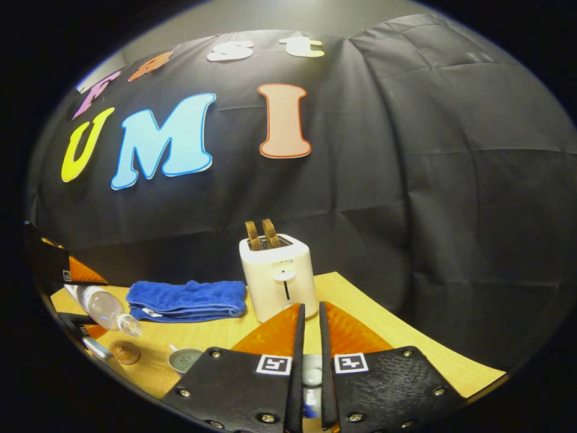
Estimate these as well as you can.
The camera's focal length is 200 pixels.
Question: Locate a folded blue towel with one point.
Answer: (x=185, y=299)

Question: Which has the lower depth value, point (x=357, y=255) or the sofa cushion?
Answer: Can't see any sofa cushion

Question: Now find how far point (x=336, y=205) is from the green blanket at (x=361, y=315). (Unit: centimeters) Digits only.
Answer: No green blanket in this image

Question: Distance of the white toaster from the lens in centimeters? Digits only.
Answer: 29.9

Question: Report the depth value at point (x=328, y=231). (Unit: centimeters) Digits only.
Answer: 57.7

